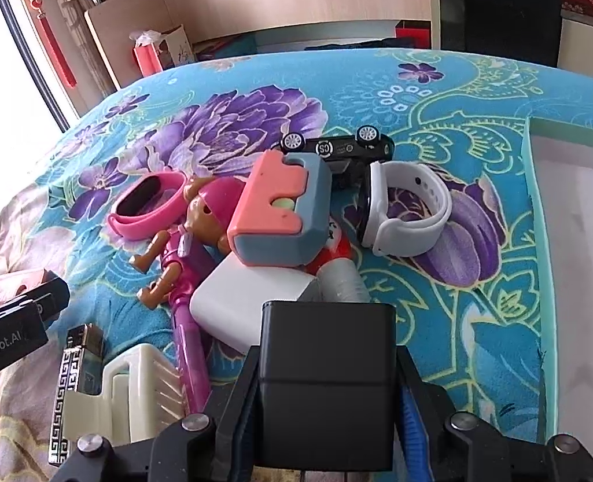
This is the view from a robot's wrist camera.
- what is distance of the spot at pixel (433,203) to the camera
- 18.4 cm
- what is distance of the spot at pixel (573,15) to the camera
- 74.4 cm
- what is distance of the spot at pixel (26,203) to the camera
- 29.4 cm
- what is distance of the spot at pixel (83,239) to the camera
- 24.4 cm
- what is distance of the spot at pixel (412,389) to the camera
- 8.5 cm
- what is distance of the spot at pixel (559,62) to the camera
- 85.4 cm
